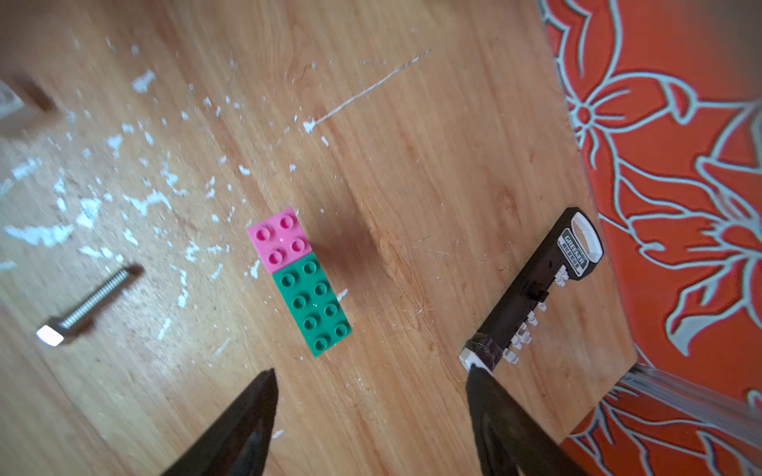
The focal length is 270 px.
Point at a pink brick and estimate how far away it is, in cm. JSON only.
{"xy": [279, 237], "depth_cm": 17.8}
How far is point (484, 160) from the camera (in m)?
0.35
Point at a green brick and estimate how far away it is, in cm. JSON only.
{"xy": [303, 283], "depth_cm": 18.4}
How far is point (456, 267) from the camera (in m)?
0.34
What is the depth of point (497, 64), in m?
0.35
